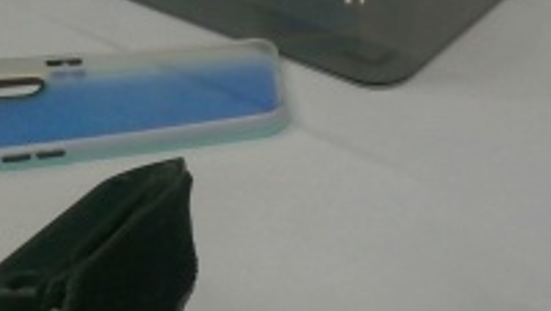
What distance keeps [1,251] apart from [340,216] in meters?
0.120

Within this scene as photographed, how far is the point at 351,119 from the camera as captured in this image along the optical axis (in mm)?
269

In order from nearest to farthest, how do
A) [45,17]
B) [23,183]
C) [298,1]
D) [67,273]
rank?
[67,273] → [23,183] → [298,1] → [45,17]

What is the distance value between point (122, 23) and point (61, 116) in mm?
92

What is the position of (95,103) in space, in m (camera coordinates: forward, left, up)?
(0.298, 0.082, 0.024)

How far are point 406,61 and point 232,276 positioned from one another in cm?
13.7

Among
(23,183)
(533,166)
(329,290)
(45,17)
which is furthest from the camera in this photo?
(45,17)

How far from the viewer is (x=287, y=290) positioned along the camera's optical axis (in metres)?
0.200

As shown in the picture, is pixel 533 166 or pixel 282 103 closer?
pixel 533 166

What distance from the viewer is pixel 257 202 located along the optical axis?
23.5 centimetres

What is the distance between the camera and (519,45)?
306mm

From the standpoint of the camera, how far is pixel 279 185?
0.240 metres

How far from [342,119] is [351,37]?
0.128 ft

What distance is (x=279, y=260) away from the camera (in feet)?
0.692

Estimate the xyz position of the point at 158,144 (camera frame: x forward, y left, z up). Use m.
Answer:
(0.269, 0.048, 0.005)

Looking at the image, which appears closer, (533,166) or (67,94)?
(533,166)

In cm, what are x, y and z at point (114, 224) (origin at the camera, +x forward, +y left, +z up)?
(7.4, 1.8, -0.8)

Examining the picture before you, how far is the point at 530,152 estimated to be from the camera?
0.783ft

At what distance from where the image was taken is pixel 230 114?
0.922 feet

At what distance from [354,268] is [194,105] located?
0.403 feet

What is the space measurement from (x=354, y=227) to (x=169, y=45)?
170 millimetres

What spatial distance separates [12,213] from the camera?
0.246 m

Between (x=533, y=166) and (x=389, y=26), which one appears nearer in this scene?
(x=533, y=166)
